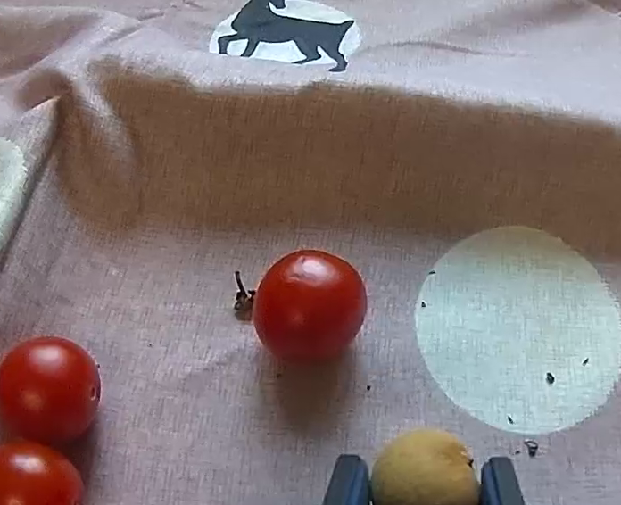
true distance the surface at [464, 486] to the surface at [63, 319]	12 centimeters.
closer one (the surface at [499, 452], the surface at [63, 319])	The surface at [499, 452].
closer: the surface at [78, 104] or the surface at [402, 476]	The surface at [402, 476].
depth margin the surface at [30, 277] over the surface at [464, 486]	4 centimeters.
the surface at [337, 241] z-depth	17 centimeters.
